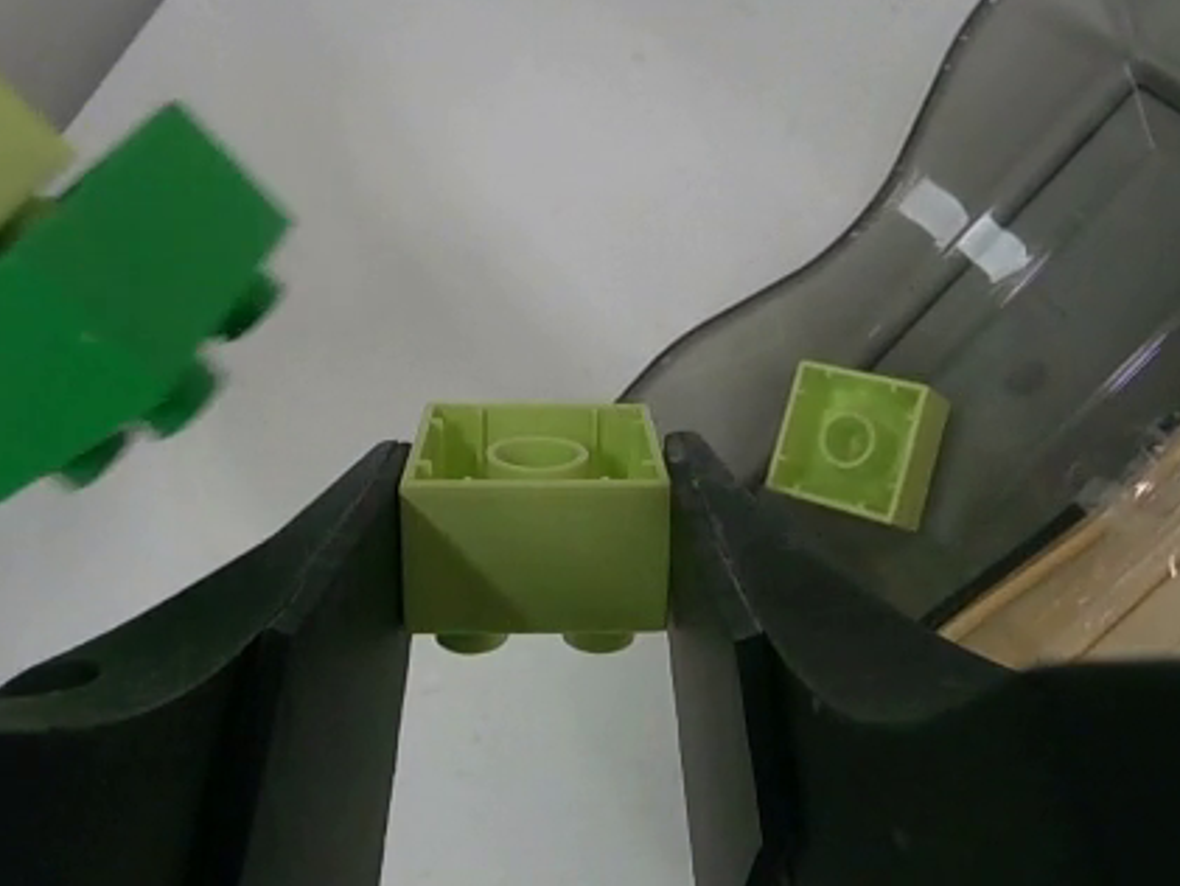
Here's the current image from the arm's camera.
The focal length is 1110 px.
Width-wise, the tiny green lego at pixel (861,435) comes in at 0.035 metres.
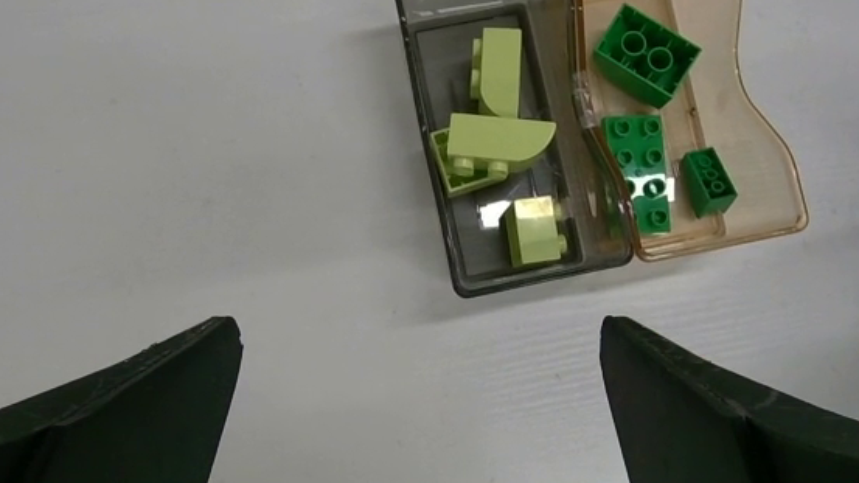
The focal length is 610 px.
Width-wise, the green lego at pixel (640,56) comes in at 0.047 metres.
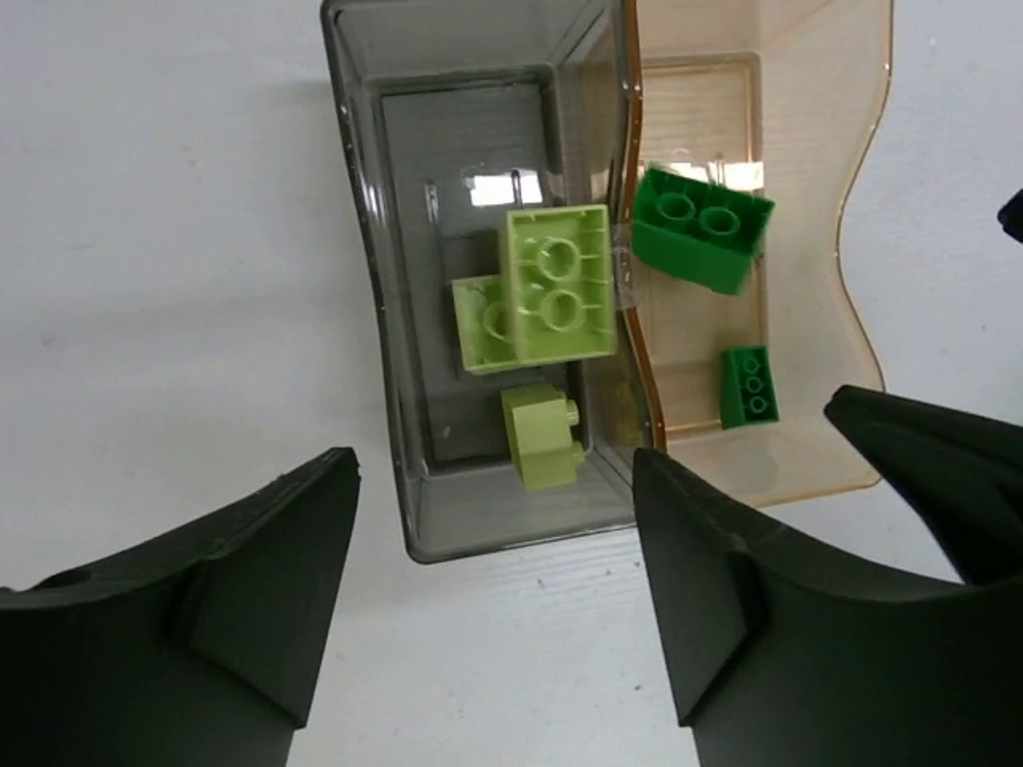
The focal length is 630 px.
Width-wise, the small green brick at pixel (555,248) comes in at 0.035 metres.
